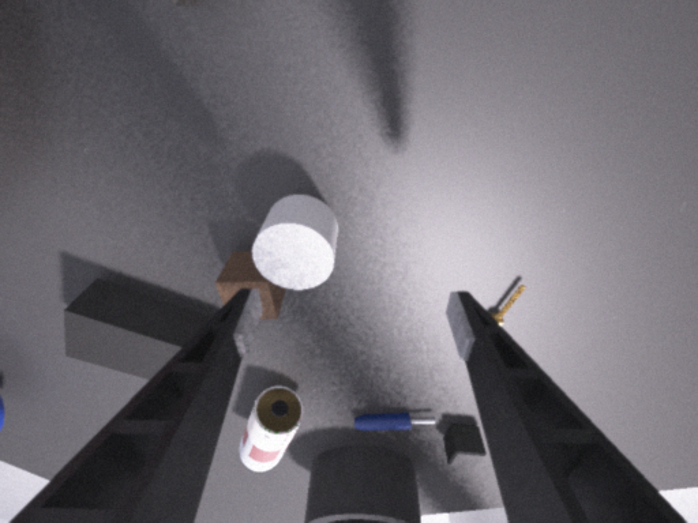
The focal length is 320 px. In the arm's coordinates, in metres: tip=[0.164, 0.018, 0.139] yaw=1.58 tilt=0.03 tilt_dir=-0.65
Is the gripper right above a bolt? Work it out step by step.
Bolt: at (509, 304)
Going straight down, the gripper lands at: (357, 222)
Error right in the picture ≈ 0.080 m
Error up in the picture ≈ -0.044 m
Picture right, in the arm's axes = (cos(yaw), sin(yaw)) = (cos(1.58), sin(1.58)) = (-0.009, 1.000)
Picture up, in the arm's axes = (-sin(yaw), cos(yaw)) = (-1.000, -0.009)
Move = error right × picture right + error up × picture up = 0.080 × (-0.009, 1.000) + (-0.044) × (-1.000, -0.009) = (0.043, 0.080) m
Target = tip + move = (0.164, 0.018) + (0.043, 0.080) = (0.207, 0.098) m
Length of the move = √(0.043² + 0.080²) = 0.091 m
Lined up (within 0.02 m)? 0.091 ≥ 0.02, so no
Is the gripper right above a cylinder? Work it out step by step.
Cylinder: at (297, 243)
Going straight down, the gripper lands at: (357, 222)
Error right in the picture ≈ -0.022 m
Error up in the picture ≈ 0.004 m
Picture right, in the arm's axes = (cos(yaw), sin(yaw)) = (cos(1.58), sin(1.58)) = (-0.009, 1.000)
Picture up, in the arm's axes = (-sin(yaw), cos(yaw)) = (-1.000, -0.009)
Move = error right × picture right + error up × picture up = -0.022 × (-0.009, 1.000) + 0.004 × (-1.000, -0.009) = (-0.004, -0.022) m
Target = tip + move = (0.164, 0.018) + (-0.004, -0.022) = (0.160, -0.004) m
Length of the move = √((-0.004)² + (-0.022)²) = 0.022 m
Lined up (within 0.02 m)? 0.022 ≥ 0.02, so no
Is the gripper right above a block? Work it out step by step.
Block: at (250, 277)
Going straight down, the gripper lands at: (357, 222)
Error right in the picture ≈ -0.046 m
Error up in the picture ≈ -0.018 m
Picture right, in the arm's axes = (cos(yaw), sin(yaw)) = (cos(1.58), sin(1.58)) = (-0.009, 1.000)
Picture up, in the arm's axes = (-sin(yaw), cos(yaw)) = (-1.000, -0.009)
Move = error right × picture right + error up × picture up = -0.046 × (-0.009, 1.000) + (-0.018) × (-1.000, -0.009) = (0.018, -0.046) m
Target = tip + move = (0.164, 0.018) + (0.018, -0.046) = (0.182, -0.028) m
Length of the move = √(0.018² + (-0.046)²) = 0.049 m
Lined up (within 0.02 m)? 0.049 ≥ 0.02, so no
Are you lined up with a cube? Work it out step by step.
Cube: at (464, 446)
Going straight down, the gripper lands at: (357, 222)
Error right in the picture ≈ 0.081 m
Error up in the picture ≈ -0.174 m
Picture right, in the arm's axes = (cos(yaw), sin(yaw)) = (cos(1.58), sin(1.58)) = (-0.009, 1.000)
Picture up, in the arm's axes = (-sin(yaw), cos(yaw)) = (-1.000, -0.009)
Move = error right × picture right + error up × picture up = 0.081 × (-0.009, 1.000) + (-0.174) × (-1.000, -0.009) = (0.173, 0.083) m
Target = tip + move = (0.164, 0.018) + (0.173, 0.083) = (0.337, 0.101) m
Length of the move = √(0.173² + 0.083²) = 0.192 m
Lined up (within 0.02 m)? 0.192 ≥ 0.02, so no
